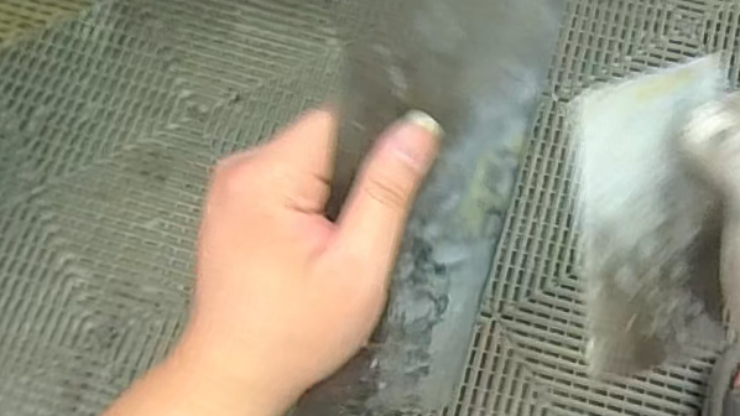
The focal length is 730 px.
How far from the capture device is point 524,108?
0.979 feet

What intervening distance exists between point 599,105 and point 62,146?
2.379 feet

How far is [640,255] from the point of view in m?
0.305

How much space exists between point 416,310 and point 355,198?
8.9cm

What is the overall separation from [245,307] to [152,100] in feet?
2.099

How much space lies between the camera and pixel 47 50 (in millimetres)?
890

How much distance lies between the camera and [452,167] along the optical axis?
30.8 cm

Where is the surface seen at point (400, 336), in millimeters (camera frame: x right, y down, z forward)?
(16, 62, 358)

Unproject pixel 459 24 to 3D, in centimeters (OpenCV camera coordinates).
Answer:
(3.4, -6.8, 26.6)

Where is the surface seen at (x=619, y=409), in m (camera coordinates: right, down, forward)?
(0.267, 0.216, 0.749)

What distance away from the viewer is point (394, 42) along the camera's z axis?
261 mm

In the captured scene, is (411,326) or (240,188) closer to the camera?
(240,188)

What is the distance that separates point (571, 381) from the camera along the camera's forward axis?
2.492 feet

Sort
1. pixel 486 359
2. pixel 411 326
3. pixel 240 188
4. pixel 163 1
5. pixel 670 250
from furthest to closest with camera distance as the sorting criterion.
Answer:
1. pixel 163 1
2. pixel 486 359
3. pixel 411 326
4. pixel 670 250
5. pixel 240 188

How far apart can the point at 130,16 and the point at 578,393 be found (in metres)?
0.664

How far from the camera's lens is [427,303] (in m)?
0.351

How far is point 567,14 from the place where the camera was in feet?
2.776

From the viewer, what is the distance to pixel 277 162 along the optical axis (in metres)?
0.274

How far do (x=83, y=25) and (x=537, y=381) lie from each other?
651 millimetres

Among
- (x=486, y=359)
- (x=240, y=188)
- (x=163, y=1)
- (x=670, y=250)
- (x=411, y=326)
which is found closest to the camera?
(x=240, y=188)

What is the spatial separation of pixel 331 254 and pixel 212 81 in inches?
25.64

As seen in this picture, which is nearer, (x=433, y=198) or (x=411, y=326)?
(x=433, y=198)
